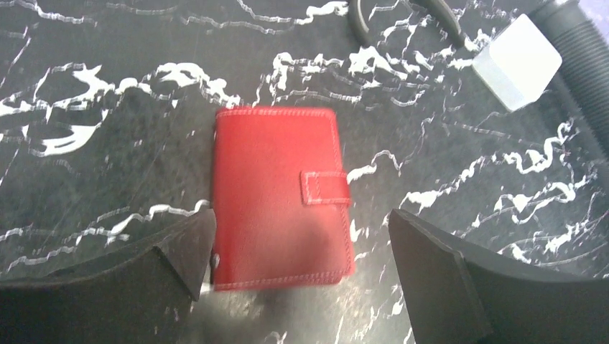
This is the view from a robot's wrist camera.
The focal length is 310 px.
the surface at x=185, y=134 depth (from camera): 0.188 m
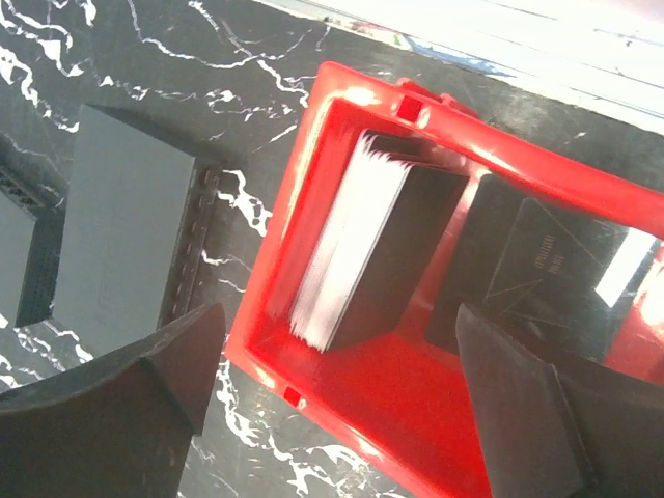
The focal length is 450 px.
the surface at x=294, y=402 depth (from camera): 0.170 m
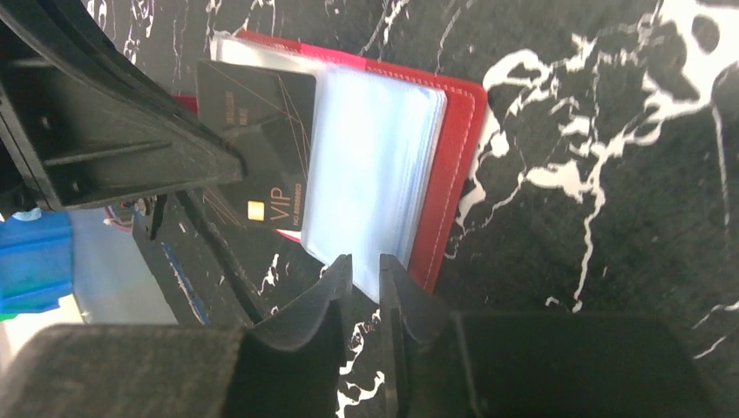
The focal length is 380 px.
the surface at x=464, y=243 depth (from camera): 0.150 m
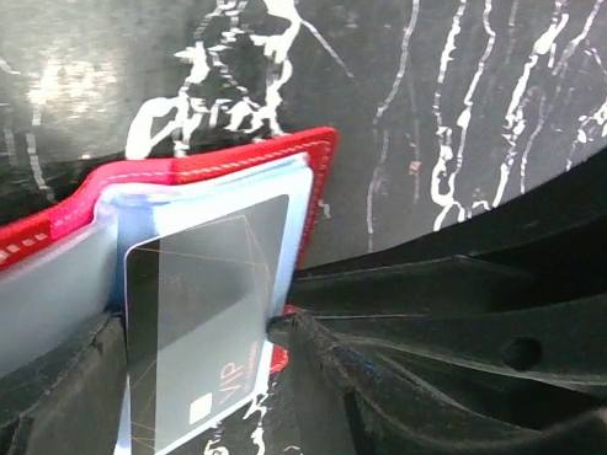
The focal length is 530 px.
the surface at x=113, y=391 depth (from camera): 0.118 m
